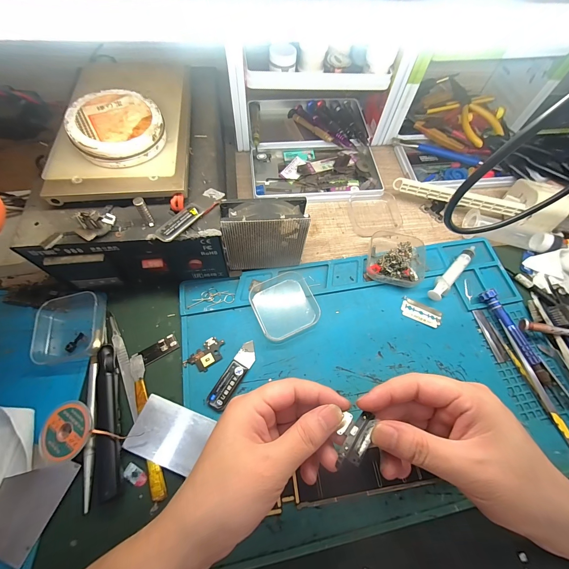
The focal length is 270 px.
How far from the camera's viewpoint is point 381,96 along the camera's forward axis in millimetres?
364

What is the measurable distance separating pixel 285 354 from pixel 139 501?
0.543ft

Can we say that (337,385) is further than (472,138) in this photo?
No

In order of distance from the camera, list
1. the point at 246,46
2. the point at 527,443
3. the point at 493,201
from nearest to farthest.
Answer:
the point at 527,443 < the point at 246,46 < the point at 493,201

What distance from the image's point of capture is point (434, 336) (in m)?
0.29

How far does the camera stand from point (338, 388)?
0.860ft

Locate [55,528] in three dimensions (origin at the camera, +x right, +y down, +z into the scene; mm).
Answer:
(-174, 185, 206)

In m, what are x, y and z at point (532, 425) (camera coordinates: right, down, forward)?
(0.232, 0.132, 0.255)

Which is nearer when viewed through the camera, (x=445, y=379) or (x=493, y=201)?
(x=445, y=379)

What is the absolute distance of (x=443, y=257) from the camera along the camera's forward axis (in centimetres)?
32.7

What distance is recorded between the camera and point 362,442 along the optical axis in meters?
0.18

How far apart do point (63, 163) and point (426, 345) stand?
37.7 centimetres

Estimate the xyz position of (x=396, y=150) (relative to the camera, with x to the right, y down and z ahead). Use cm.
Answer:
(17.2, -20.5, 41.7)

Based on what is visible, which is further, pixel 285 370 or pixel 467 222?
pixel 467 222

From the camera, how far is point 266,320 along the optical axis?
0.930 feet

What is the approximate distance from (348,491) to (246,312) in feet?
0.60

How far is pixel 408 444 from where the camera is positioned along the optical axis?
0.18 metres

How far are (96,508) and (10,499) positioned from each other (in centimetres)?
6.6

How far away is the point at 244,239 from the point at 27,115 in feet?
1.11

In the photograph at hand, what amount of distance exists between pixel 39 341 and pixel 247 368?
0.20m

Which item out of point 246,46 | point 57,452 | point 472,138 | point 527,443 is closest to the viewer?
point 527,443

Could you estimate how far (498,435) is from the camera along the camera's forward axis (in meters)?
0.17

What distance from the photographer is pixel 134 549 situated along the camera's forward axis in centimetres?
15.5
